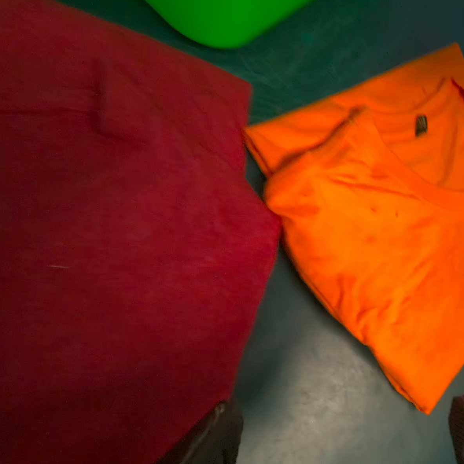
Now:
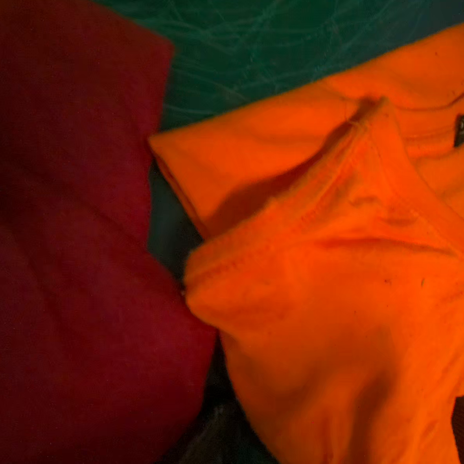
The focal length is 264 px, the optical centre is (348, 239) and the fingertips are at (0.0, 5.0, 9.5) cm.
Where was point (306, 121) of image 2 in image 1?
[320, 121]
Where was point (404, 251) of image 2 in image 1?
[383, 193]
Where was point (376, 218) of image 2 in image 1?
[364, 173]
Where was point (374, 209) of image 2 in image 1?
[363, 168]
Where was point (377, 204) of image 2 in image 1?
[364, 166]
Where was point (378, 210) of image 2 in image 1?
[365, 169]
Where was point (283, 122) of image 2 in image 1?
[308, 121]
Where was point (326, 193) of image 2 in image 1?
[335, 155]
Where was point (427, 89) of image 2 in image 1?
[394, 101]
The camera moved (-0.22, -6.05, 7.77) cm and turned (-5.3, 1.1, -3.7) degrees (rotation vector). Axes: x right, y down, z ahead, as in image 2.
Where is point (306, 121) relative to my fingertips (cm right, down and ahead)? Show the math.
Match in image 1: (320, 121)
Lens distortion: small, but non-square pixels can throw off triangulation
Depth by eye ≈ 11.1 cm
Right of the camera ≈ -1.8 cm
Down from the camera ≈ -4.6 cm
Offset = (right, down, depth) − fingertips = (-1.8, -4.6, 11.1) − (0.0, 5.0, 9.5) = (-1.8, -9.6, 1.6) cm
Would closing now pinch that exact spot? no
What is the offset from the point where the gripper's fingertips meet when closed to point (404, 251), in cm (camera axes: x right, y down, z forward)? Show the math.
Match in image 1: (383, 193)
Lens distortion: small, but non-square pixels can throw off triangulation
Depth by eye ≈ 12.1 cm
Right of the camera = (x − centre x) × depth ÷ focal length = (404 − 348) × 12.1 ÷ 264 = 2.6 cm
Down from the camera = (y − centre y) × depth ÷ focal length = (251 − 239) × 12.1 ÷ 264 = 0.5 cm
Offset = (right, down, depth) − fingertips = (2.6, 0.5, 12.1) − (0.0, 5.0, 9.5) = (2.6, -4.5, 2.6) cm
Would closing now pinch that exact spot? no
